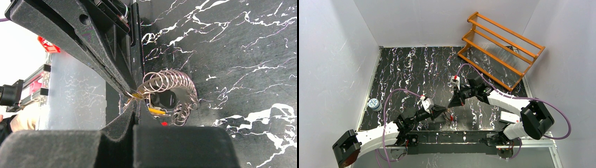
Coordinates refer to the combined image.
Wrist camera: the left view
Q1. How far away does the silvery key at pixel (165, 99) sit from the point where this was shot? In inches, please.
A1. Maybe 7.2 in.

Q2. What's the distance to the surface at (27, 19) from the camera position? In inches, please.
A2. The depth is 5.1 in.

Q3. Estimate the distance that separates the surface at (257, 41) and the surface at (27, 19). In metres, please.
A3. About 0.273 m apart.

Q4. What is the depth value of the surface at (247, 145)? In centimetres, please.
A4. Maybe 20.9 cm.

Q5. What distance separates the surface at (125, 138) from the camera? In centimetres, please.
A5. Depth: 6.5 cm.

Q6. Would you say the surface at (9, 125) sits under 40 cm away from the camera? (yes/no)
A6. No.

